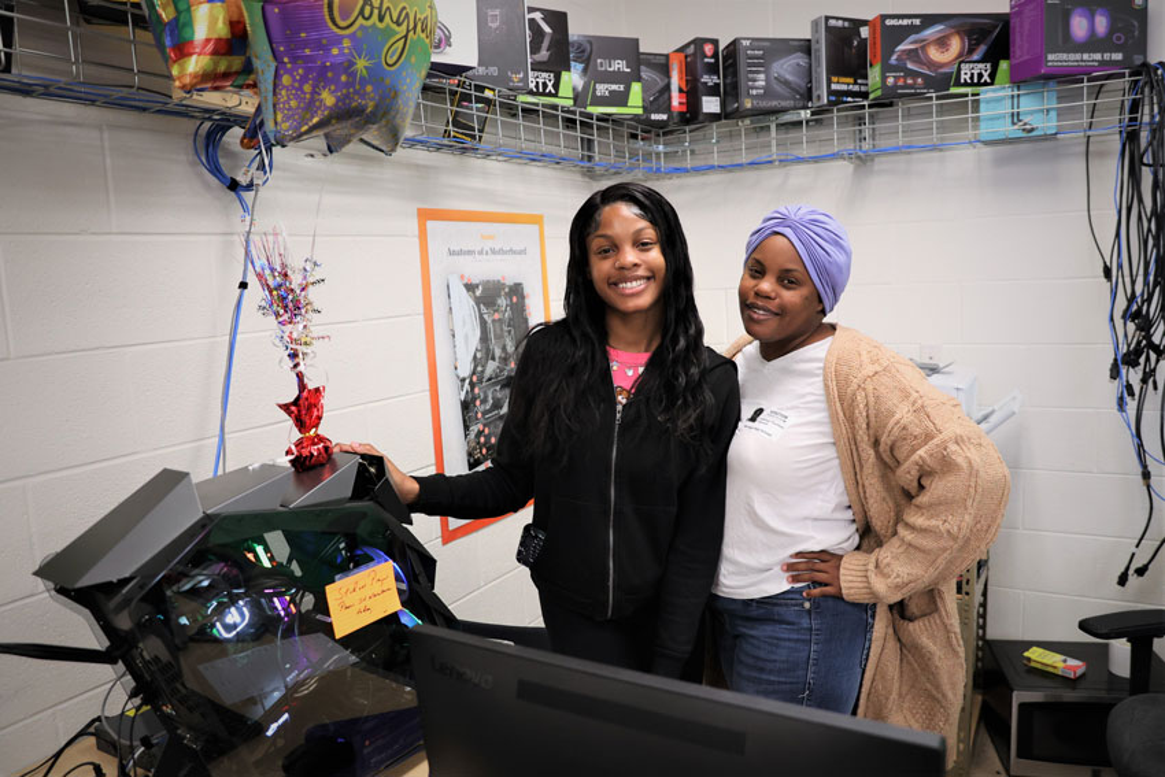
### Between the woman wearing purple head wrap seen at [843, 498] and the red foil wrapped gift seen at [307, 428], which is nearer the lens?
the red foil wrapped gift

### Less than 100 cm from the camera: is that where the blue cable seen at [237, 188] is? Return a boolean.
false

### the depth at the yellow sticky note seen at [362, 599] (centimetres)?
150.2 cm

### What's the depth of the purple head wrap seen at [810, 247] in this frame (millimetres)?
1860 mm

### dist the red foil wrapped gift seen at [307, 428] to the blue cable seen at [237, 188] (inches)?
28.6 in

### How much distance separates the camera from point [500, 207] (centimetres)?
289.8 cm

